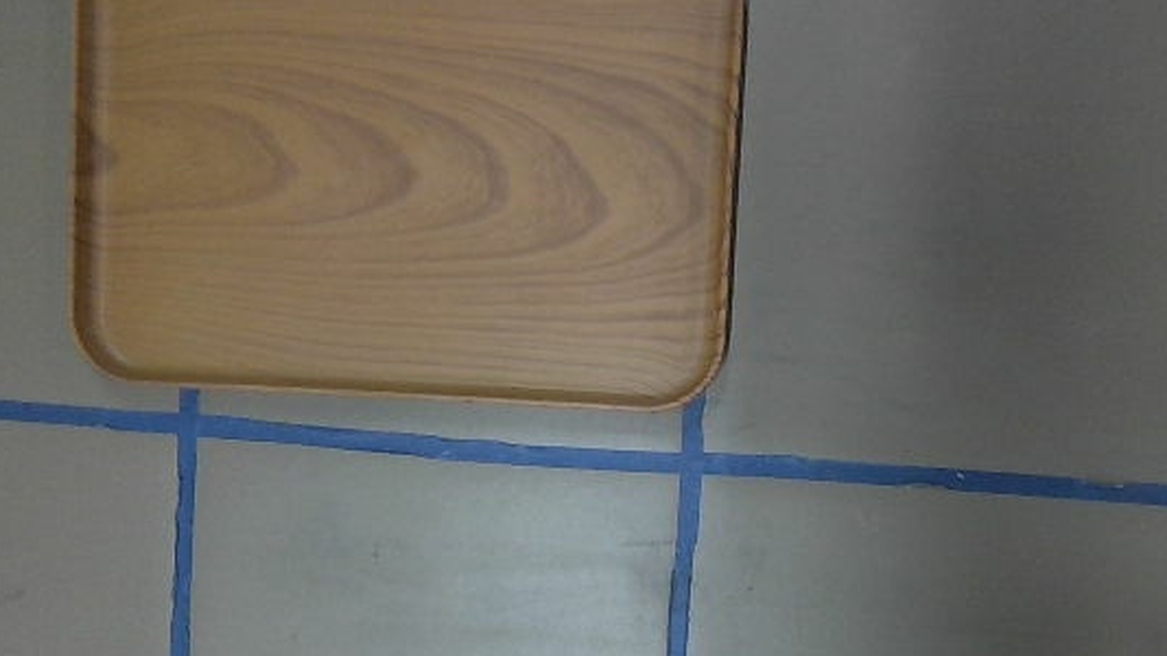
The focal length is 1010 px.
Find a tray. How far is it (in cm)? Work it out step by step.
Position in the image: (376, 167)
Endpoints: (75, 174), (733, 174)
Span in the image = 733 − 75 = 658 px
Actual span ≈ 30.8 cm
Distance = focal length × actual span ÷ span in the image = 1010 × 30.8 ÷ 658 = 47.3 cm
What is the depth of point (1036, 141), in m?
0.447
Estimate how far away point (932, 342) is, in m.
0.457
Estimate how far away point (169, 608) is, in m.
0.491
